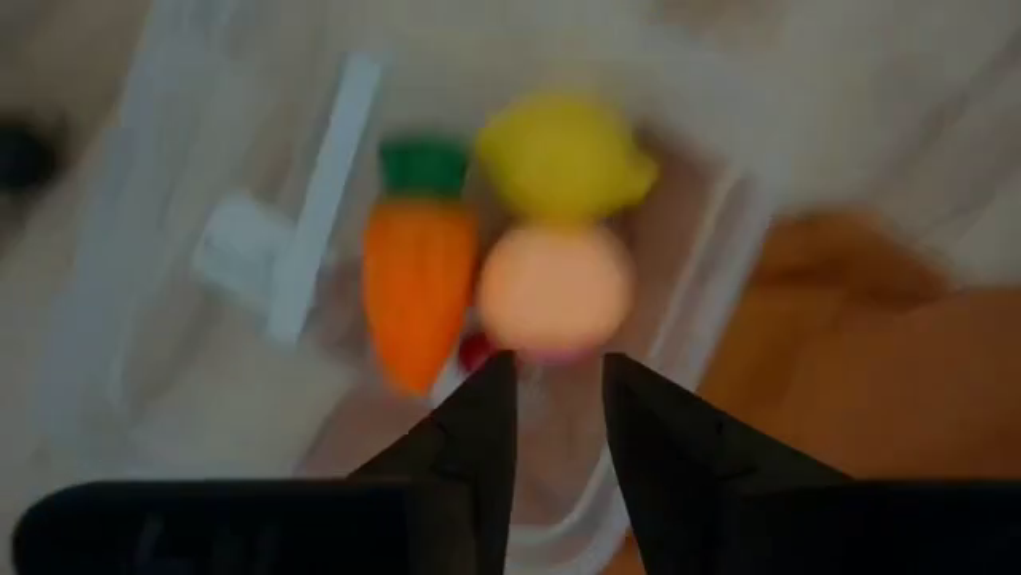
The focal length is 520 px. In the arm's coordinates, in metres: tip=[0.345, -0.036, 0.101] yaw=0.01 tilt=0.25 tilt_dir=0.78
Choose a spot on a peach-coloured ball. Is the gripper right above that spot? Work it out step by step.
Peach-coloured ball: pixel (554, 288)
Going straight down, the gripper lands at: (509, 314)
Error right in the image ~ 0.015 m
Error up in the image ~ 0.009 m
Image right, in the arm's axes = (cos(yaw), sin(yaw)) = (cos(0.01), sin(0.01)) = (1.000, 0.010)
Image up, in the arm's axes = (-sin(yaw), cos(yaw)) = (-0.010, 1.000)
Move = error right * image right + error up * image up = 0.015 * (1.000, 0.010) + 0.009 * (-0.010, 1.000) = (0.015, 0.009) m
Target = tip + move = (0.345, -0.036) + (0.015, 0.009) = (0.360, -0.027) m
Distance to move = sqrt(0.015**2 + 0.009**2) = 0.017 m
Lined up (within 0.02 m)? 0.017 < 0.02, so yes
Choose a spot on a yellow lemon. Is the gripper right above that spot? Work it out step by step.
Yellow lemon: pixel (562, 155)
Going straight down, the gripper lands at: (509, 314)
Error right in the image ~ 0.018 m
Error up in the image ~ 0.052 m
Image right, in the arm's axes = (cos(yaw), sin(yaw)) = (cos(0.01), sin(0.01)) = (1.000, 0.010)
Image up, in the arm's axes = (-sin(yaw), cos(yaw)) = (-0.010, 1.000)
Move = error right * image right + error up * image up = 0.018 * (1.000, 0.010) + 0.052 * (-0.010, 1.000) = (0.017, 0.052) m
Target = tip + move = (0.345, -0.036) + (0.017, 0.052) = (0.362, 0.016) m
Distance to move = sqrt(0.017**2 + 0.052**2) = 0.055 m
Lined up (within 0.02 m)? 0.055 >= 0.02, so no
